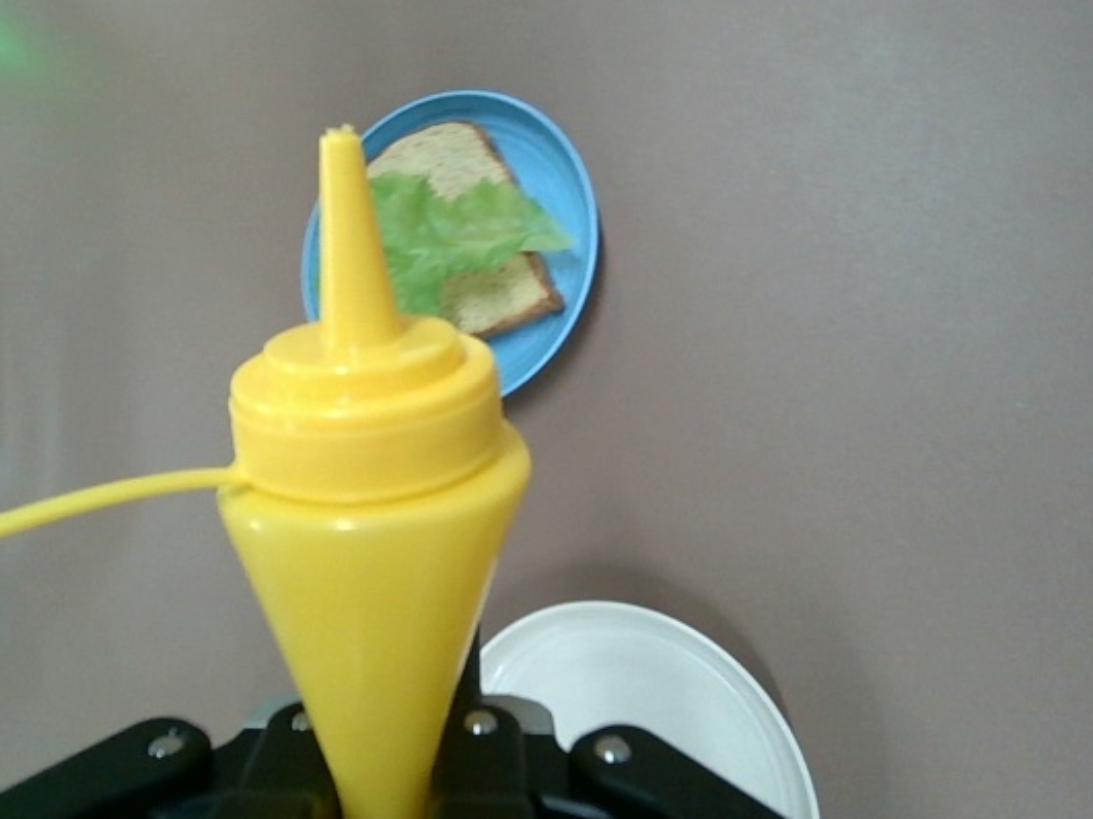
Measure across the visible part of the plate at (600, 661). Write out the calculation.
Actual size ~ 15.7 cm
Opposite edges: (492, 638), (797, 745)
Size in the image = sqrt((797 - 492)**2 + (745 - 638)**2) = 323 px
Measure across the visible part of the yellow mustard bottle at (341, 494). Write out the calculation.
Actual size ~ 3.7 cm
Opposite edges: (236, 466), (502, 538)
Size in the image = sqrt((502 - 236)**2 + (538 - 466)**2) = 276 px
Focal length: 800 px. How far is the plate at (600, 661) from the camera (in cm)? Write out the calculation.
Depth = focal length * actual size / size in the image = 800 * 15.7 / 323 = 38.9 cm
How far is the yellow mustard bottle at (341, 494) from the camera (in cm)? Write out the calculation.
Depth = focal length * actual size / size in the image = 800 * 3.7 / 276 = 10.7 cm
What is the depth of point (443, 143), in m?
0.476
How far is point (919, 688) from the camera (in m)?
0.368
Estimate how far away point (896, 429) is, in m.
0.381
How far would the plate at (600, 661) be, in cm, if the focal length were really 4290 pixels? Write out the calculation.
Depth = focal length * actual size / size in the image = 4290 * 15.7 / 323 = 208.5 cm
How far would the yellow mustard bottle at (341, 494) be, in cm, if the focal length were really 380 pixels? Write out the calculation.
Depth = focal length * actual size / size in the image = 380 * 3.7 / 276 = 5.1 cm
